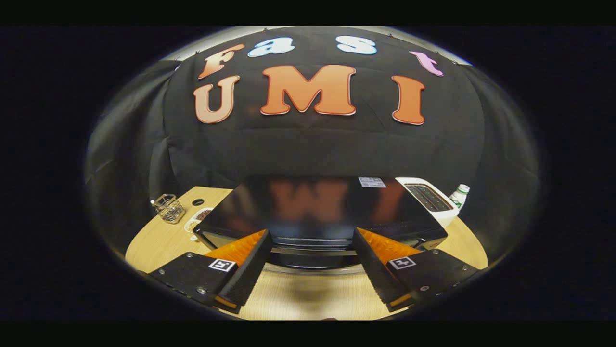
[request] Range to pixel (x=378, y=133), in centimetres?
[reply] Approx. 63 cm
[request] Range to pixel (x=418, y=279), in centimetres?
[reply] Approx. 5 cm
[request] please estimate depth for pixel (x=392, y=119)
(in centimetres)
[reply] Approx. 59 cm
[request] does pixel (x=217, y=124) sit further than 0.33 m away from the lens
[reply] Yes
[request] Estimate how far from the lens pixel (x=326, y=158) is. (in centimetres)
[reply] Approx. 72 cm
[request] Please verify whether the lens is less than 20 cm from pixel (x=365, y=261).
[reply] Yes
